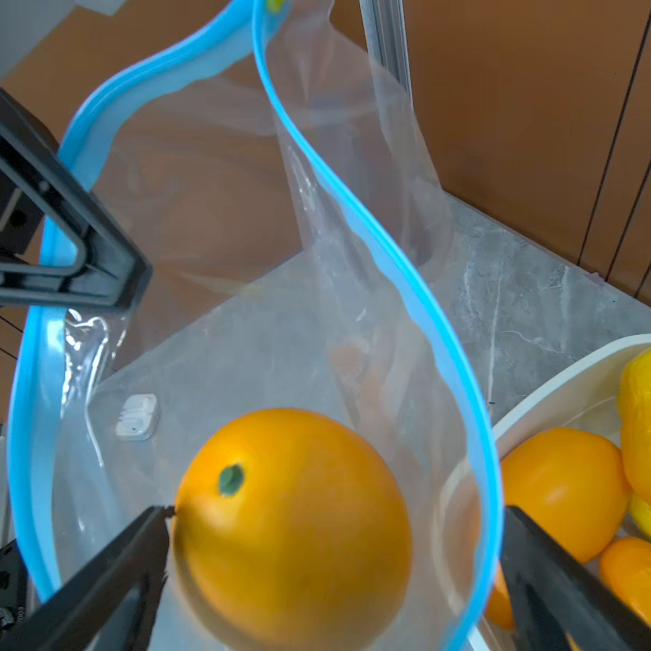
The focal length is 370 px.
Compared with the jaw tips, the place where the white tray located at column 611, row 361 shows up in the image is higher.
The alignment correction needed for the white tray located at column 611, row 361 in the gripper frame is 23.1 cm to the right and 7.8 cm down.
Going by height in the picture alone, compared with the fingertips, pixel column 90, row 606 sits lower.
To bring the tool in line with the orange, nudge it left.
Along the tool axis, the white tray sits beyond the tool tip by 19.6 cm.
